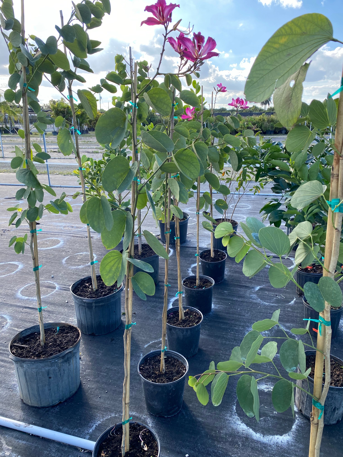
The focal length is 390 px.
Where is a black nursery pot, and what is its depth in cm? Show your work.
Location: (164, 391)
Endpoints: (163, 417), (166, 349)
Span in pixels = sqrt((166 - 163)^2 + (417 - 349)^2) = 68 px
Physical span: about 26.3 cm
Distance from the camera = focal length * physical span / span in pixels = 390 * 26.3 / 68 = 150.8 cm
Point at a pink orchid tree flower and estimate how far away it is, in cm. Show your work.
Location: (198, 47)
Endpoints: (180, 42), (218, 54)
Span in pixels = sqrt((218 - 180)^2 + (54 - 42)^2) = 40 px
Physical span: about 11.3 cm
Distance from the camera = focal length * physical span / span in pixels = 390 * 11.3 / 40 = 110.2 cm
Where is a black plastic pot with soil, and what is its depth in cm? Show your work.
Location: (46, 363)
Endpoints: (41, 407), (52, 322)
Span in pixels = sqrt((52 - 41)^2 + (407 - 322)^2) = 86 px
Physical span: about 35.2 cm
Distance from the camera = focal length * physical span / span in pixels = 390 * 35.2 / 86 = 159.6 cm
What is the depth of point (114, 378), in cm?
174.6
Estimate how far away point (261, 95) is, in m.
0.63
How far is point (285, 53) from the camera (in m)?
0.63
